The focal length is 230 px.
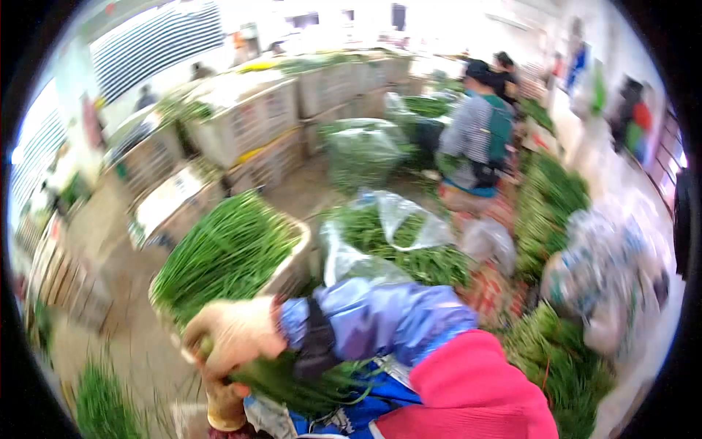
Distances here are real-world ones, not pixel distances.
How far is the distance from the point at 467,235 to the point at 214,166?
160.0 cm

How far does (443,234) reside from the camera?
835mm

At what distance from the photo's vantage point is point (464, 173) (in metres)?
1.186

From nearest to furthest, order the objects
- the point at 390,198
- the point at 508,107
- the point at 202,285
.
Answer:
the point at 202,285 < the point at 390,198 < the point at 508,107

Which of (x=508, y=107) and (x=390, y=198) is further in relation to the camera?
(x=508, y=107)

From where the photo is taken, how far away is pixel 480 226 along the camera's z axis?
1.196m

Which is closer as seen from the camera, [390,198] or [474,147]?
[390,198]

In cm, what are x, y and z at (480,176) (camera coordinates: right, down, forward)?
(78.3, -29.0, 115.6)

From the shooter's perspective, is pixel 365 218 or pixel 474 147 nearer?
pixel 365 218

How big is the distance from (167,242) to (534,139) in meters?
4.103

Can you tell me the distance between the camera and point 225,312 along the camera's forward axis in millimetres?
212

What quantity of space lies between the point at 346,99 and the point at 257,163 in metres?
0.946

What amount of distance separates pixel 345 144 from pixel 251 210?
2.415 feet

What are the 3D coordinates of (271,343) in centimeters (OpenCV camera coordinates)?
(-8.2, 12.4, 20.3)

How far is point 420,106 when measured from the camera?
4.990 feet

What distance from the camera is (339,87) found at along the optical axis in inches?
63.31

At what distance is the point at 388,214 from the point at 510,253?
85.5 centimetres

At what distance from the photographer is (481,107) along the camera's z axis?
0.967m

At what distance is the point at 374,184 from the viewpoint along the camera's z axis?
5.266 feet

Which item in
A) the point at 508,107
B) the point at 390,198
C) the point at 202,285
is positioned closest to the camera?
the point at 202,285

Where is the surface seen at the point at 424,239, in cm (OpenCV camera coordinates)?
(27.7, 5.4, 79.7)

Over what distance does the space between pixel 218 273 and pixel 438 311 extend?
28.79 inches

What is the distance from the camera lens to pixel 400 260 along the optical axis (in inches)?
29.93
